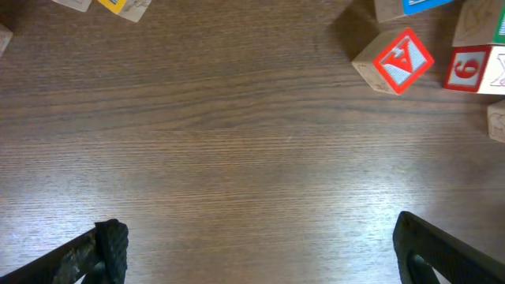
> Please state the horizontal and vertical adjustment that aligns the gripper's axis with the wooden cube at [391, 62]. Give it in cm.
Aligning the claw with the wooden cube at [391, 62] in the gripper frame takes 8.8 centimeters to the right and 4.7 centimeters up.
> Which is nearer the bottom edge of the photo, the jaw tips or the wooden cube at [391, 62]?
The jaw tips are closer to the bottom edge than the wooden cube at [391, 62].
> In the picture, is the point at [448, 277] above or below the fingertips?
The point at [448, 277] appears below the fingertips in the picture.
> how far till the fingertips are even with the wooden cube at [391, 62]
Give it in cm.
About 9.6 centimeters, forward only.
